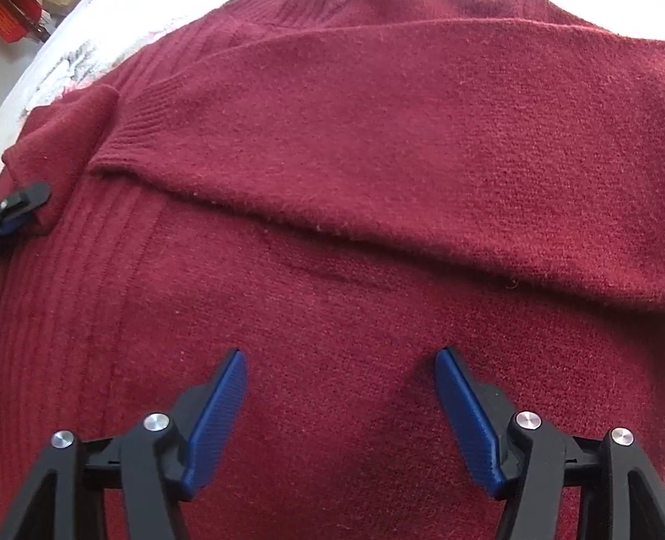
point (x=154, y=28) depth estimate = 29.1 centimeters.
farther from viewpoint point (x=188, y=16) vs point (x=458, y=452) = Point (x=188, y=16).
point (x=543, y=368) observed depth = 9.9 centimeters.
